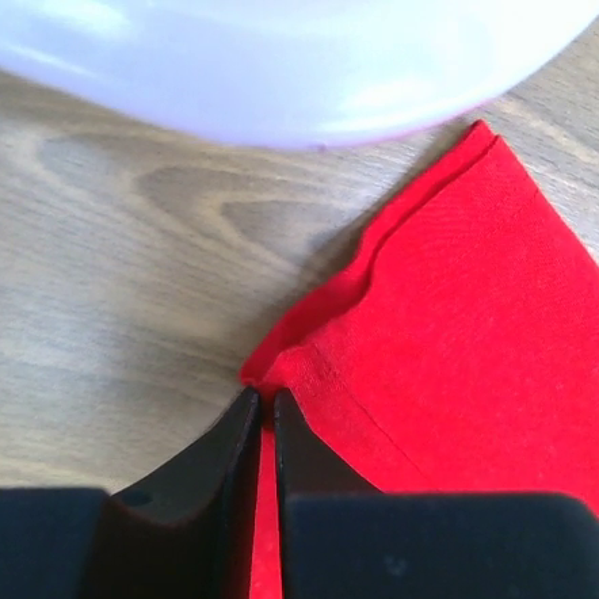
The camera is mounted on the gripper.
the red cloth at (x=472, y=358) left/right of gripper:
right
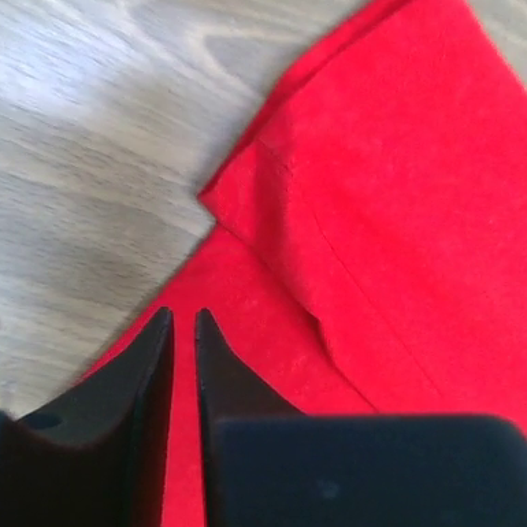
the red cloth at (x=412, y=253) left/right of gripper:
right
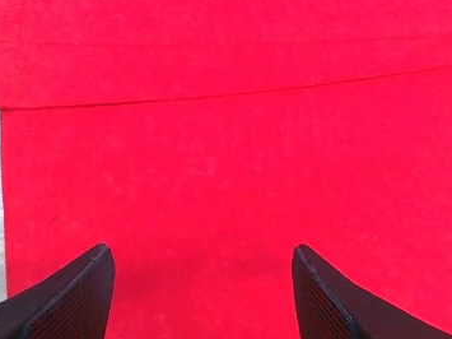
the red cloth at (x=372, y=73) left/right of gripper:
right
